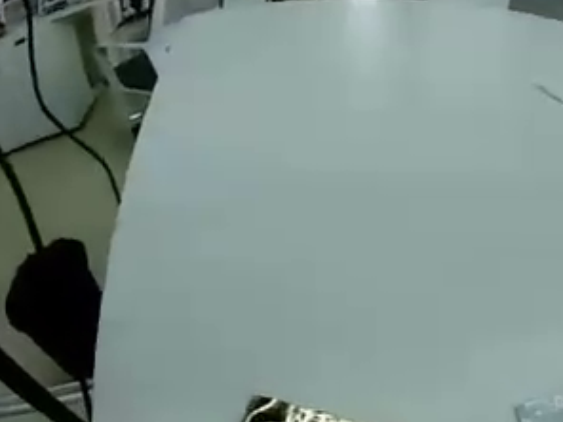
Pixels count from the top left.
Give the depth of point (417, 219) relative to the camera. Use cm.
22.7cm.

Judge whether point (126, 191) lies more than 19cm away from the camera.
Yes.

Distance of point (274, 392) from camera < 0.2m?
Yes.

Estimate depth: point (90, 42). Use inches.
83.0in.

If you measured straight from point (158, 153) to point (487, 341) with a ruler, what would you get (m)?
0.276m.

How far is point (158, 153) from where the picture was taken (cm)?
32.1cm.

